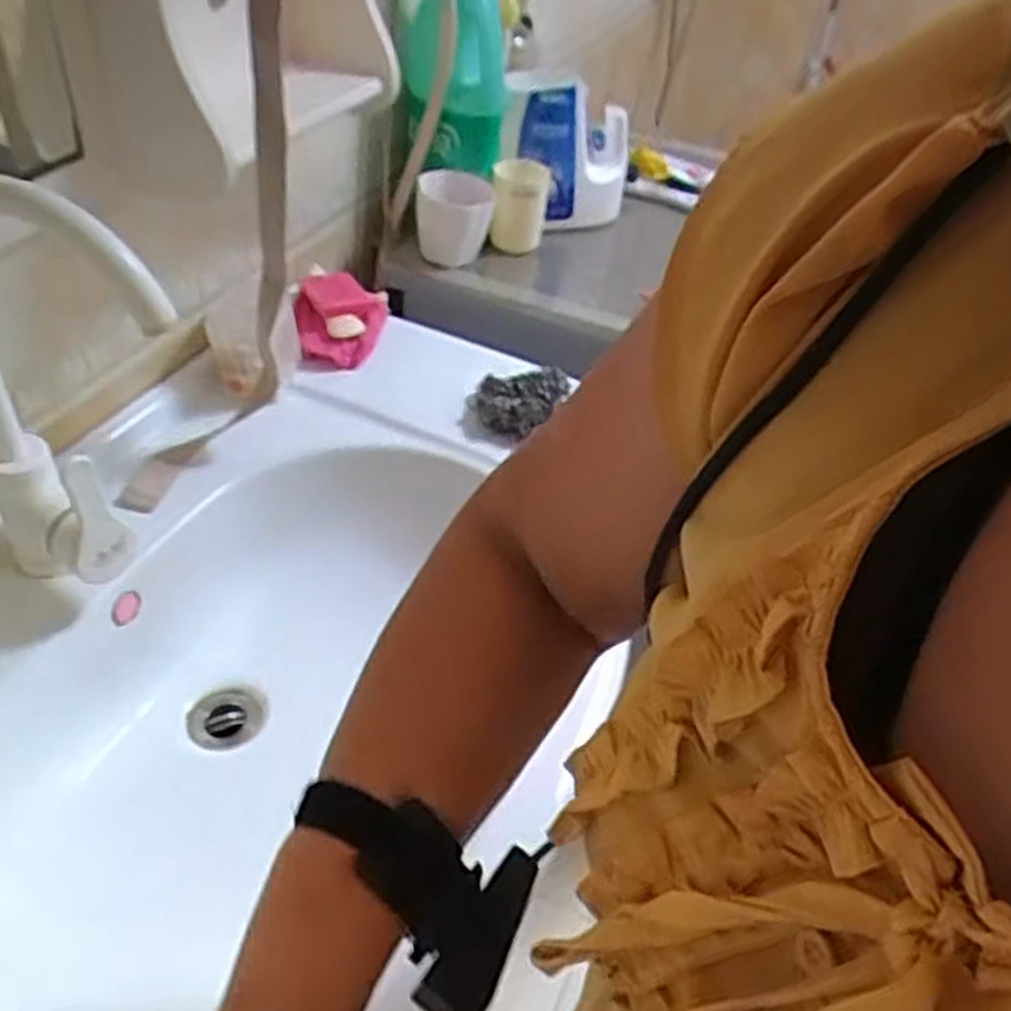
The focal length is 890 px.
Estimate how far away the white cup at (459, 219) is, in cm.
104.8
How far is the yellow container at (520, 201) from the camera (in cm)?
108.1
